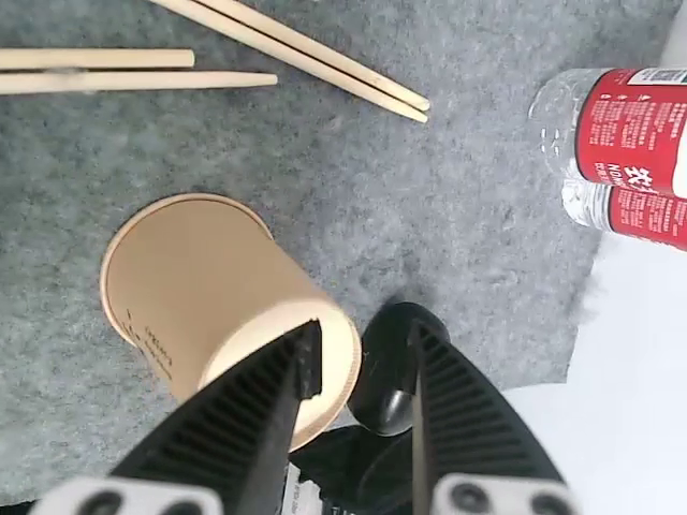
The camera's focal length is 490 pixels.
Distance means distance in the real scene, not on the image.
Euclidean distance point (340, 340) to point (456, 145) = 14.8 centimetres.
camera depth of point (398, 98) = 23.5 centimetres.
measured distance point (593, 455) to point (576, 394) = 5.2 centimetres.
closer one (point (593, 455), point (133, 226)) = Point (133, 226).
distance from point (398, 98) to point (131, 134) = 12.3 centimetres.
